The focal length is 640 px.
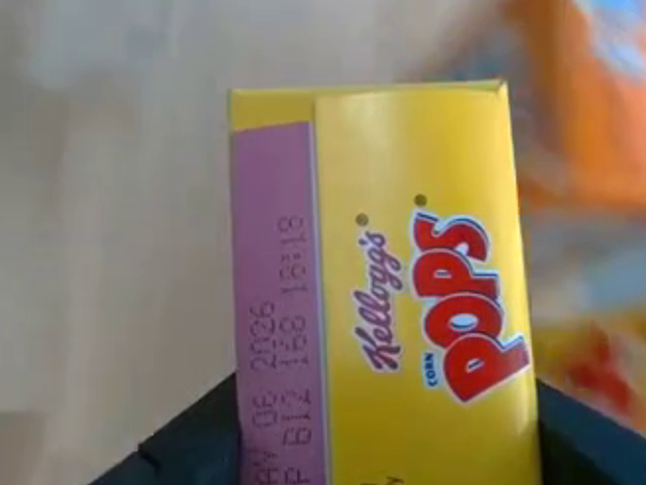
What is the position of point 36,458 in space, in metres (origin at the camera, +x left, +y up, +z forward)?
(0.154, -0.115, 0.332)

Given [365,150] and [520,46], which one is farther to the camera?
[520,46]

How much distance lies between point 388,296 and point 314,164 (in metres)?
0.022

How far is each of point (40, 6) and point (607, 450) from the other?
421 millimetres

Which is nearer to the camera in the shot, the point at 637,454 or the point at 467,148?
the point at 637,454

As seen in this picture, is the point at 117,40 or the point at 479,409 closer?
the point at 479,409

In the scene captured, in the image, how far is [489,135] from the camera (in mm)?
94

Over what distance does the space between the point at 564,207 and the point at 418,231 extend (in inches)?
3.07

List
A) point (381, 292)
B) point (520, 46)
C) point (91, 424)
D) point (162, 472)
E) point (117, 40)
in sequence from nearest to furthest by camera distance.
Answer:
point (162, 472)
point (381, 292)
point (520, 46)
point (91, 424)
point (117, 40)

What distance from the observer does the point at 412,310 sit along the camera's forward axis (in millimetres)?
86

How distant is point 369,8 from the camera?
0.473 m

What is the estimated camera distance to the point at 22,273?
355 mm

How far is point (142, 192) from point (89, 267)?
0.056 meters

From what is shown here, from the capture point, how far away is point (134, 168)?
0.390 metres

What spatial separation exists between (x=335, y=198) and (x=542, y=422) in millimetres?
41

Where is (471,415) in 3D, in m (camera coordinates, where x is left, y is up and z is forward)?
(-0.020, -0.023, 0.082)

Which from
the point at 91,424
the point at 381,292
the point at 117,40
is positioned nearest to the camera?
the point at 381,292

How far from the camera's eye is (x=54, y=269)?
0.360 meters

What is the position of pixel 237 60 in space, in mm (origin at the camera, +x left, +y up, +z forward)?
(57, 120, 430)

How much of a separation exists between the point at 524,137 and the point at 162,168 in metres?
0.277

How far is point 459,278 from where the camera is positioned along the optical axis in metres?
0.088

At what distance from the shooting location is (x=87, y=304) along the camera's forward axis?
1.183 feet

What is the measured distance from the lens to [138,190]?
38.7cm
